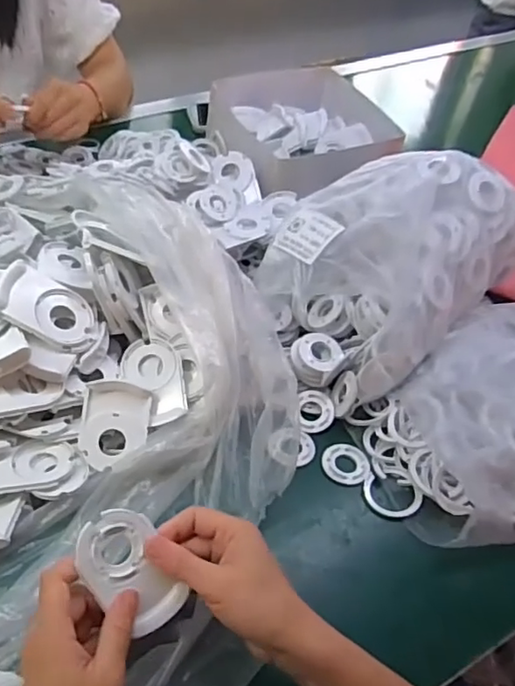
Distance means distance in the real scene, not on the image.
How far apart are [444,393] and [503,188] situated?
25.2 centimetres

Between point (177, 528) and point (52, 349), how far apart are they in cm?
20.8

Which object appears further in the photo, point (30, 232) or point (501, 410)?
point (30, 232)

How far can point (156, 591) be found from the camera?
0.362m

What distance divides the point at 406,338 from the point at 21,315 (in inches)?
13.89

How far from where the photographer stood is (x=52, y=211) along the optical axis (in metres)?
0.680

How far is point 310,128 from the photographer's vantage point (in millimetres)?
833

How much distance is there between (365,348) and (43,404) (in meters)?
0.301

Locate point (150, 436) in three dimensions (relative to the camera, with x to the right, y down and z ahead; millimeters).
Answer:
(-95, 84, 490)

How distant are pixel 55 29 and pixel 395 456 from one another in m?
0.869

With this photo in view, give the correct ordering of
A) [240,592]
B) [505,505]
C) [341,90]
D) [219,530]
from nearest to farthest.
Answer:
1. [240,592]
2. [219,530]
3. [505,505]
4. [341,90]

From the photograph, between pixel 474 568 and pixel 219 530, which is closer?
pixel 219 530

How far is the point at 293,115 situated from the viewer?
2.742 feet

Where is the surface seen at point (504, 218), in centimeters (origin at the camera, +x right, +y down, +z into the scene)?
(25.8, -12.3, 66.8)

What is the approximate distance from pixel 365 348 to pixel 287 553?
0.681 feet

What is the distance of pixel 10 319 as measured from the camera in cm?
48.0

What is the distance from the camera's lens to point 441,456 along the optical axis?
0.522m

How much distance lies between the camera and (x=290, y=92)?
0.911m

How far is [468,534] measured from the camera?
47.3 centimetres

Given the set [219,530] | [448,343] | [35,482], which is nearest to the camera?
[219,530]

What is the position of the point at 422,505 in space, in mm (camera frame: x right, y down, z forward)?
(146, 148, 511)

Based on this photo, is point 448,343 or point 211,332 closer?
point 211,332

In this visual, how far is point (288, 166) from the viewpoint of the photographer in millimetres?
784
